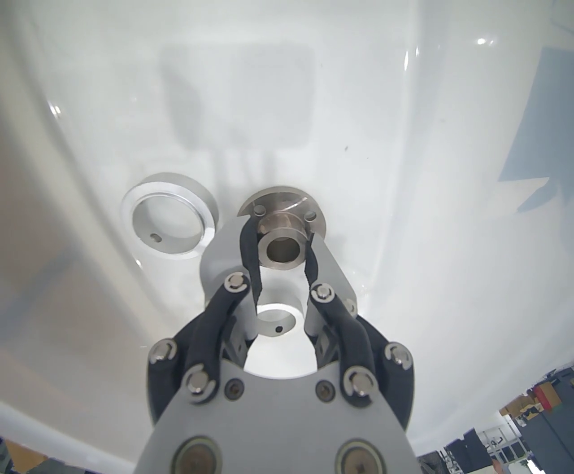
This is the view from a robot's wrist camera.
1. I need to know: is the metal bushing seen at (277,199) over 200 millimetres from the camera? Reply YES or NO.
NO
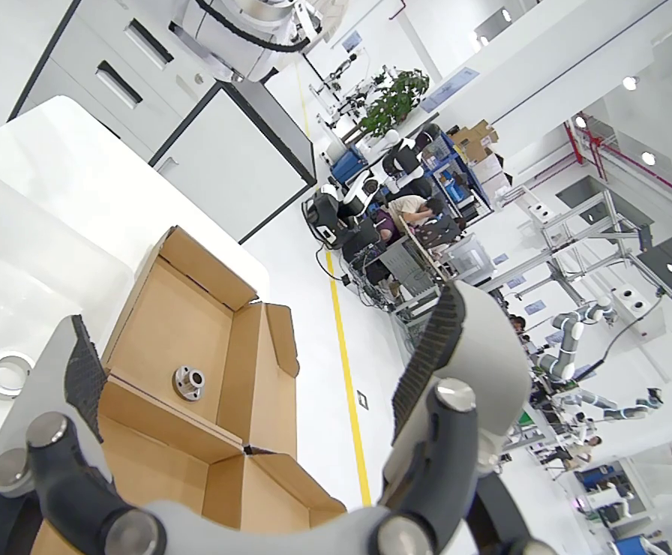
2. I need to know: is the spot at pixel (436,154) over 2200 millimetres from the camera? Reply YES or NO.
YES
